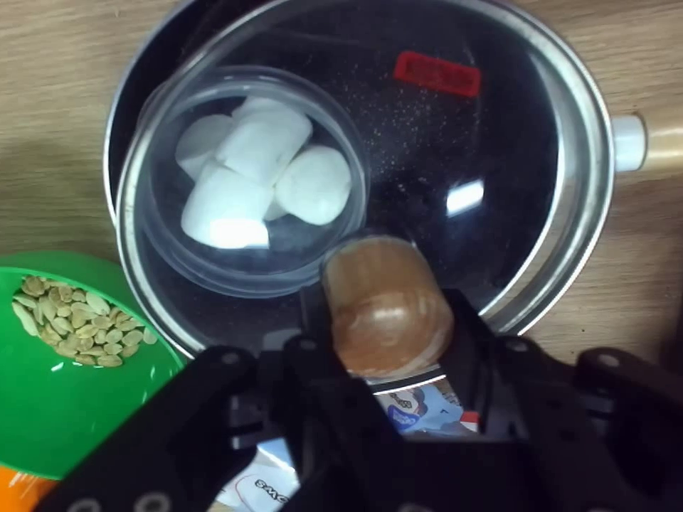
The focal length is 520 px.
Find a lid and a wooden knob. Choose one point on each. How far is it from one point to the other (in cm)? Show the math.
Lid: pixel (511, 170), depth ≈ 19.1 cm
Wooden knob: pixel (385, 306), depth ≈ 14.8 cm
Gap in the image plane ≈ 7.1 cm
Depth gap = 19.1 − 14.8 = 4.3 cm
Total distance = √(gap in the image plane² + depth gap²) = √(7.1² + 4.3²) = 8.3 cm
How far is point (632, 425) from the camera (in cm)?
11.2
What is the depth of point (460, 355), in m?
0.145
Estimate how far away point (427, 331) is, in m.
0.149
